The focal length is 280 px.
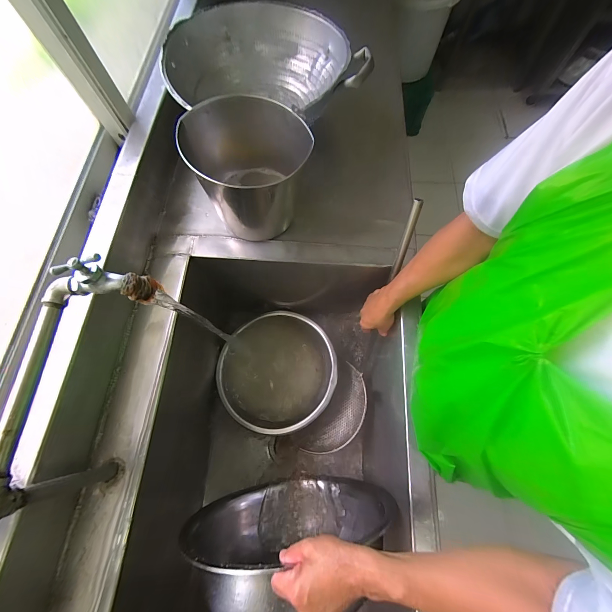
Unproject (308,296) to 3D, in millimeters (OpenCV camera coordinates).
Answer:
(6, -30, 839)

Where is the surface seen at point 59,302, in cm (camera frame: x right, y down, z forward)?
(-31.9, -0.4, 36.0)

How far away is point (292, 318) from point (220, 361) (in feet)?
0.840

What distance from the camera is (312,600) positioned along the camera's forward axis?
33.8 centimetres

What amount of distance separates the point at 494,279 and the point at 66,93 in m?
1.079

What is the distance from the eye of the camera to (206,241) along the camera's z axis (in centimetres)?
62.1

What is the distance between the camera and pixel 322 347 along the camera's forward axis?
891 millimetres

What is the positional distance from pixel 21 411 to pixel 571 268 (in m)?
0.544

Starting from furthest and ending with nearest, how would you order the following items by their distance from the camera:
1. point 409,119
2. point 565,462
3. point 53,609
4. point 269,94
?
point 409,119 > point 269,94 > point 53,609 > point 565,462

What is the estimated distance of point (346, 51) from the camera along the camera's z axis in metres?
0.669

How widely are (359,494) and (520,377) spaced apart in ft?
2.003

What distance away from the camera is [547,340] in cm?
19.8

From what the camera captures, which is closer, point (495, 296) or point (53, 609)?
point (495, 296)

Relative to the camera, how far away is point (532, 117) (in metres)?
1.788

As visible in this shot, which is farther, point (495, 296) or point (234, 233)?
point (234, 233)

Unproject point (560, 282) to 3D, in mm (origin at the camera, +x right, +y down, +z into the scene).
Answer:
(181, -17, 198)

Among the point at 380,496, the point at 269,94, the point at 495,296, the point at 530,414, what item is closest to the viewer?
the point at 530,414

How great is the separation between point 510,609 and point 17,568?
2.394ft

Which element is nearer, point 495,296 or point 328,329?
point 495,296

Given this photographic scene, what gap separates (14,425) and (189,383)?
1.589 feet

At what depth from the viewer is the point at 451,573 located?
31.7 centimetres

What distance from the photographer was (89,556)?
0.428 meters

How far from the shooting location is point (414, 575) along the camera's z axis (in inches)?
12.73
